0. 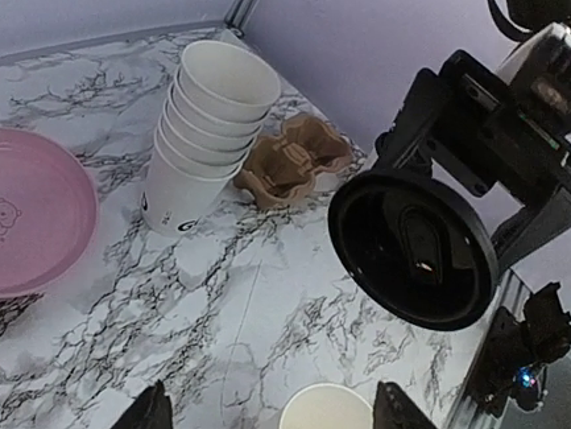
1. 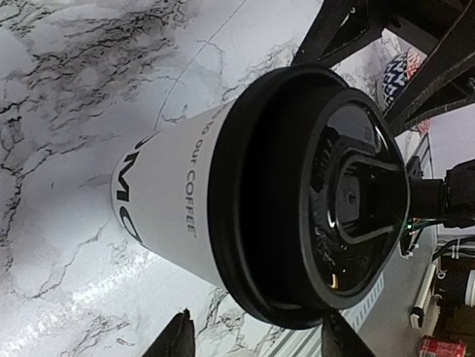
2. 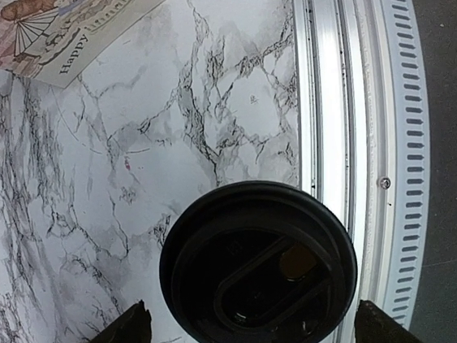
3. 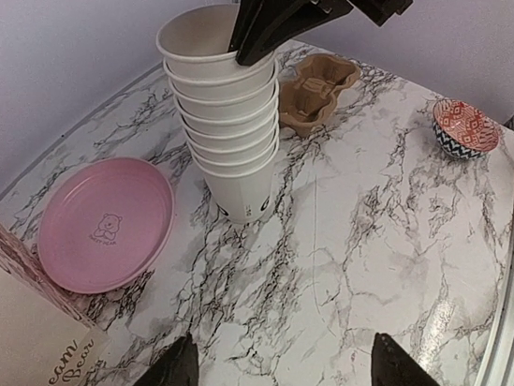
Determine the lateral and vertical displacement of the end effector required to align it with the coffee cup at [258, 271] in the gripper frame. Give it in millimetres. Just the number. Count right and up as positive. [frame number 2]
[2, 12]
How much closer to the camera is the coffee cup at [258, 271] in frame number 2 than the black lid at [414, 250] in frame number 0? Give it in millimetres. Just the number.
100
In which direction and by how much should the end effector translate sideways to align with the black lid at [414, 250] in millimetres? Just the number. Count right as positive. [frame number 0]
68
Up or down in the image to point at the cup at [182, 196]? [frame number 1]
up
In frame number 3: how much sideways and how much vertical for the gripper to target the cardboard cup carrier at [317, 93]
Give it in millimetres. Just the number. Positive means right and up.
[55, 23]
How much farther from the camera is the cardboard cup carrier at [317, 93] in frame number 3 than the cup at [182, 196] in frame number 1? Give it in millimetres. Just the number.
381
